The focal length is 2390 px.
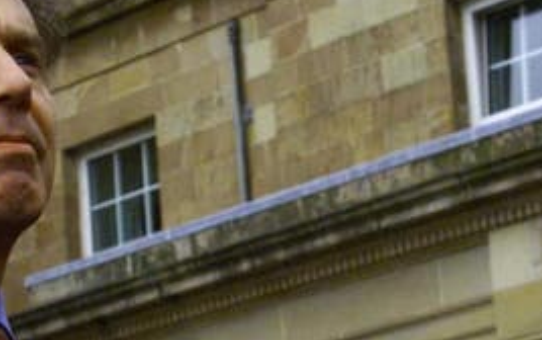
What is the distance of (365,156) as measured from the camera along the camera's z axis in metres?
20.1

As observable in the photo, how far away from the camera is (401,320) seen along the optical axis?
16.9 metres

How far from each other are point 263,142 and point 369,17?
1585 mm

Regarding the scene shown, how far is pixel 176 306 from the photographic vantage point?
18.5 meters

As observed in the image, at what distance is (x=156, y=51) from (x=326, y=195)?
19.2ft

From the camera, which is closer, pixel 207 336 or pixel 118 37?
pixel 207 336

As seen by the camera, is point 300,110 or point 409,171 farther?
point 300,110

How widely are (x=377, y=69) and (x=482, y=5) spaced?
1086 mm

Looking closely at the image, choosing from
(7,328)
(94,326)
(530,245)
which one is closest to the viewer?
(7,328)

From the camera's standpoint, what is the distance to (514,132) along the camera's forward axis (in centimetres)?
1578

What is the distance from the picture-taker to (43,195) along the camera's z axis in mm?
3808

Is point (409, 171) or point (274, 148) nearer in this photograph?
point (409, 171)

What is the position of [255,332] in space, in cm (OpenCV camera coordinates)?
(-11, 123, 1798)

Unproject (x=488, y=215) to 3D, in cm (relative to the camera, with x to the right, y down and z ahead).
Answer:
(147, 31, 1611)

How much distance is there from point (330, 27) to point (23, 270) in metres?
4.62

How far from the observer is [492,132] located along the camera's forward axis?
16.1 metres

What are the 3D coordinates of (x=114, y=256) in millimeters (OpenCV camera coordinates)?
(-1243, 682, 18940)

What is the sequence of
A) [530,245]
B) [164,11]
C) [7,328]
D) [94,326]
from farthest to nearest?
[164,11] → [94,326] → [530,245] → [7,328]

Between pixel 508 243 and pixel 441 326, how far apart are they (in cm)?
89

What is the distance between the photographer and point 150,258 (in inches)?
730

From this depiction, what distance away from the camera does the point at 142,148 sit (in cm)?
2323

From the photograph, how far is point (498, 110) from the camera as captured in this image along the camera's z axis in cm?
1967

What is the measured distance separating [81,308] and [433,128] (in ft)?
10.7
